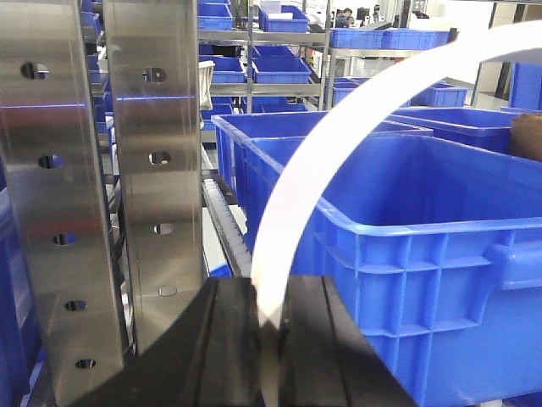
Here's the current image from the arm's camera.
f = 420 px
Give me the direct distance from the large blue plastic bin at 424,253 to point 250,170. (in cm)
34.3cm or so.
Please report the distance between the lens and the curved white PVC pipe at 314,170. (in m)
Roughly 0.104m.
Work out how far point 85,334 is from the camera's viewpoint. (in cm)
The camera is 26.7cm from point 85,334.
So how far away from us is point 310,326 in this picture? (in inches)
The camera is 3.4in from point 310,326.
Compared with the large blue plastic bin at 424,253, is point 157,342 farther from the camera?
no
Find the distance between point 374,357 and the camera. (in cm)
Roughly 7.8cm.
